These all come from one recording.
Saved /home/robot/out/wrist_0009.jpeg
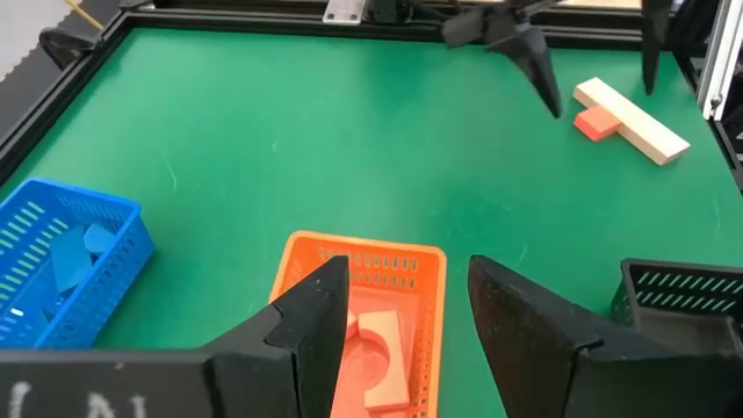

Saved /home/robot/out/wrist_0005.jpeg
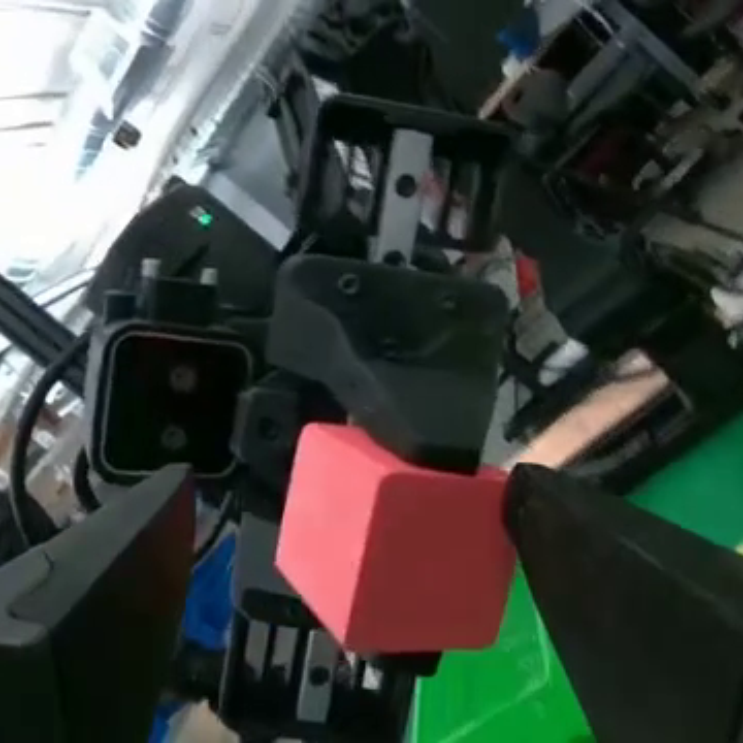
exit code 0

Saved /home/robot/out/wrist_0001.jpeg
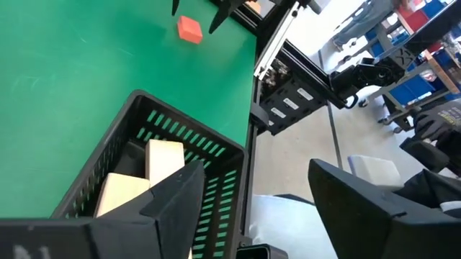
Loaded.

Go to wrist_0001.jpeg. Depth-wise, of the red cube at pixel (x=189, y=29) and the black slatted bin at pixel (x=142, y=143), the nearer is the black slatted bin.
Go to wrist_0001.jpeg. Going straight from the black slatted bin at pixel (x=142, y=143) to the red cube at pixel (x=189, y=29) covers 19.1 cm.
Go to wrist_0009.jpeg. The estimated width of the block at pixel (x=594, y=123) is 3.6 cm.
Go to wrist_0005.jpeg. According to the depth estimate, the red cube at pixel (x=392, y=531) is 10.3 cm from the camera.
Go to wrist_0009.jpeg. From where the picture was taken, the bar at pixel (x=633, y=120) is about 37.4 cm away.
